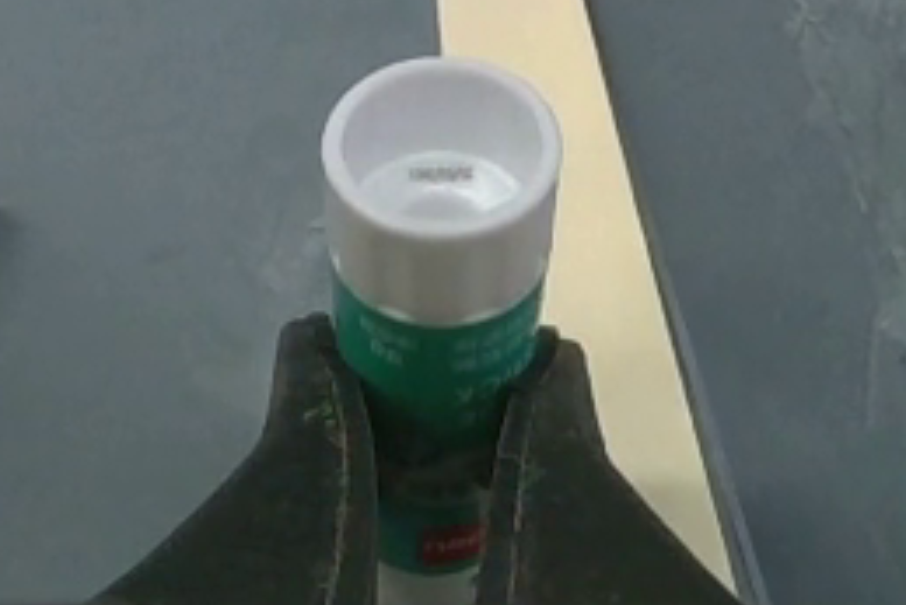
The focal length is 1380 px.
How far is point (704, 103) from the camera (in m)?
0.196
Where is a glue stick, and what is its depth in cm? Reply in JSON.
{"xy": [442, 152], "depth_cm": 11.2}
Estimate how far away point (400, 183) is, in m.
0.110
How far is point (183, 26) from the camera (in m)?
0.217
